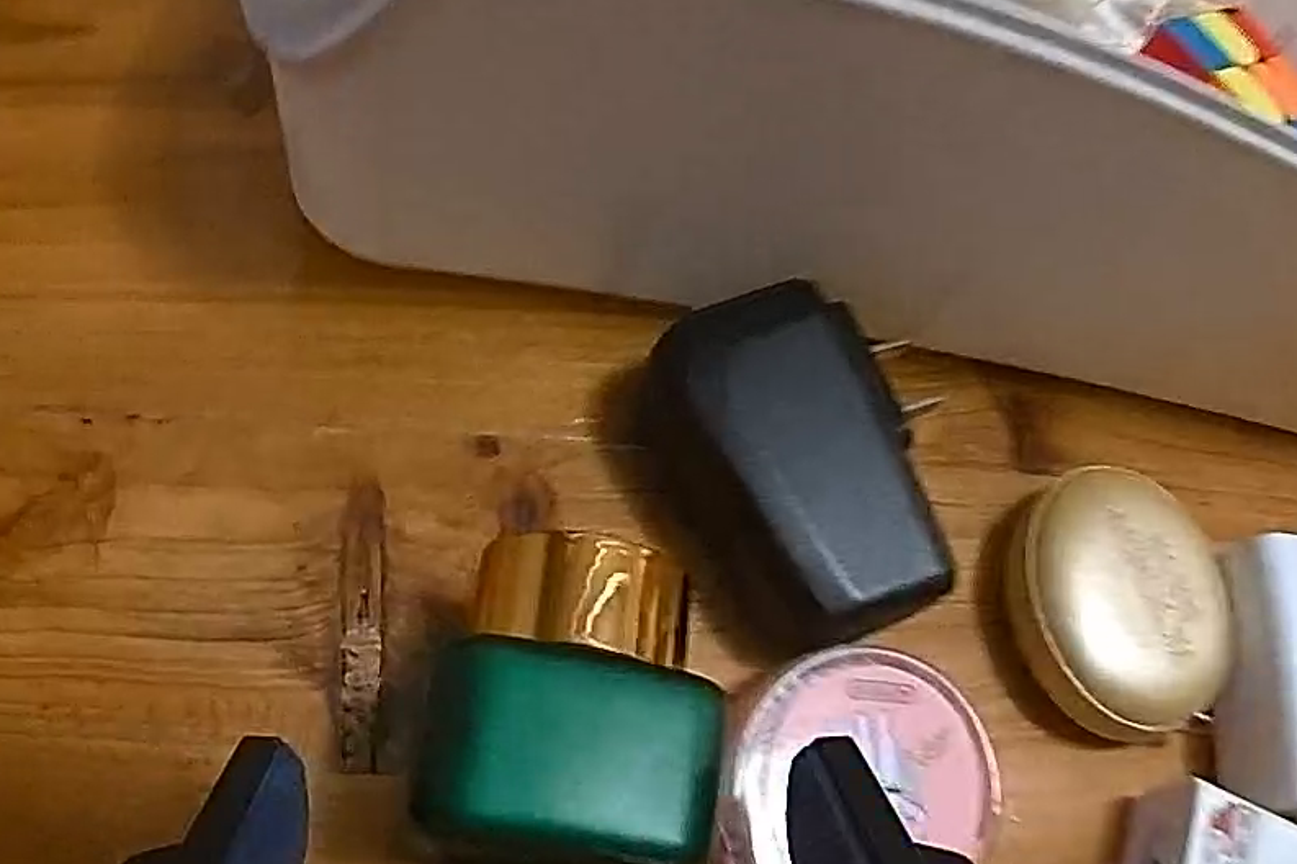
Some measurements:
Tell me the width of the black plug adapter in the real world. Around 3.9 centimetres, I'd say.
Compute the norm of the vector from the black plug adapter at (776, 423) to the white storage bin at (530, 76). About 6.3 centimetres apart.
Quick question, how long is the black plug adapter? About 5.6 centimetres, I think.
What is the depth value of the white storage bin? It's 12.4 centimetres away.
